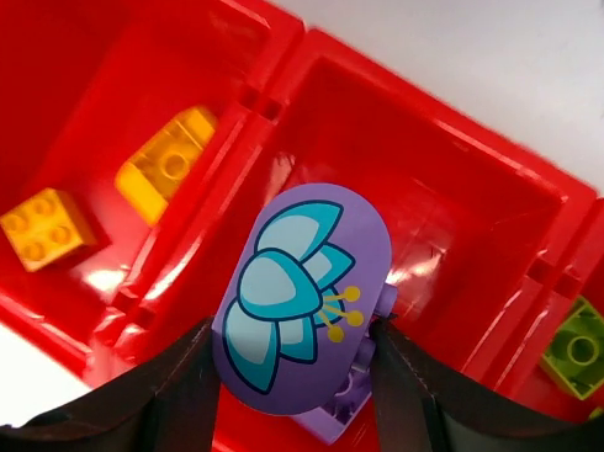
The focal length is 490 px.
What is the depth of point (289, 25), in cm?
17.4
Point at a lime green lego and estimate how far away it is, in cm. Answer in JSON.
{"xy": [587, 352], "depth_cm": 21.6}
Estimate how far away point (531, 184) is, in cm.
16.9
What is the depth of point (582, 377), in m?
0.217
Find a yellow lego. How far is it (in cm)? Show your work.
Position in the image: (44, 227)
Opposite edges: (11, 244), (78, 211)
Size in pixels = √((78 - 11)² + (244 - 211)²) = 75 px
Physical size ≈ 3.5 cm
Distance = focal length · physical size / size in pixels = 490 · 3.5 / 75 = 22.9 cm
